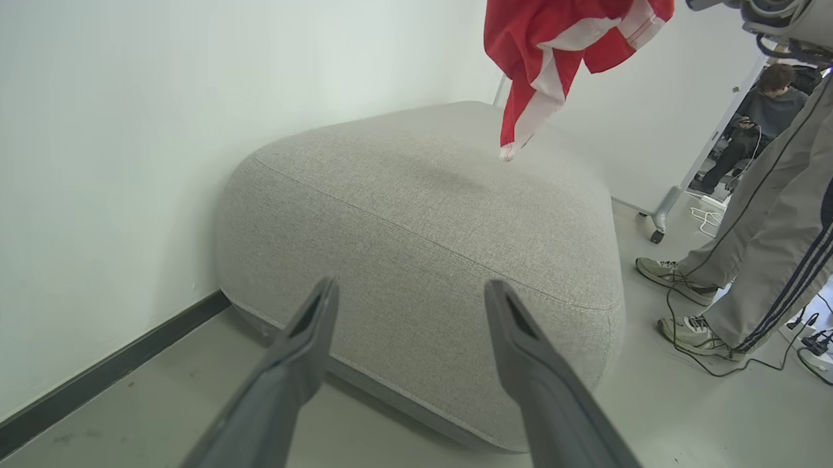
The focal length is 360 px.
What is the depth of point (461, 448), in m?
0.583
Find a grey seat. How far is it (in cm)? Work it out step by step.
Location: (425, 215)
Edges: (257, 150), (619, 350)
Apparent span = √((619 − 257)² + (350 − 150)²) = 414 px
Physical span ≈ 52.0 cm
Distance = focal length × physical span / apparent span = 360 × 52.0 / 414 = 45.2 cm
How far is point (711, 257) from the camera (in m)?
1.190
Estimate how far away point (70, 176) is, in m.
0.347
